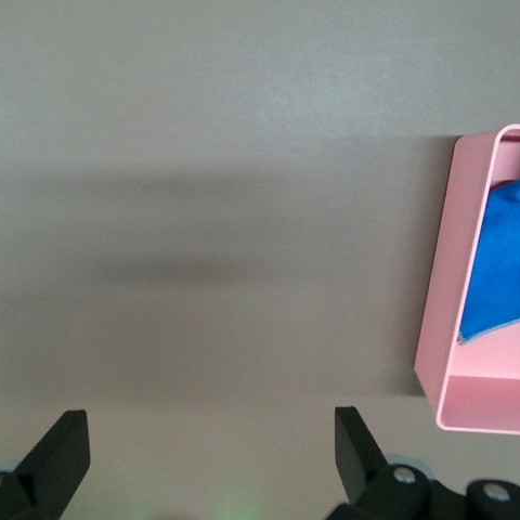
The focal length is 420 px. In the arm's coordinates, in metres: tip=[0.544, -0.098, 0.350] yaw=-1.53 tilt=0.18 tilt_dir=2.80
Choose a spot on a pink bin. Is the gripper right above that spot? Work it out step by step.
Pink bin: pixel (439, 326)
Where the gripper would land: (248, 228)
Error right in the image ≈ 0.216 m
Error up in the image ≈ -0.102 m
Image right, in the arm's axes = (cos(yaw), sin(yaw)) = (cos(-1.53), sin(-1.53)) = (0.041, -0.999)
Image up, in the arm's axes = (-sin(yaw), cos(yaw)) = (0.999, 0.041)
Move = error right × image right + error up × image up = 0.216 × (0.041, -0.999) + (-0.102) × (0.999, 0.041) = (-0.093, -0.220) m
Goal = tip + move = (0.544, -0.098) + (-0.093, -0.220) = (0.451, -0.318) m
Length of the move = √((-0.093)² + (-0.220)²) = 0.239 m
Lined up (within 0.02 m)? 0.239 ≥ 0.02, so no
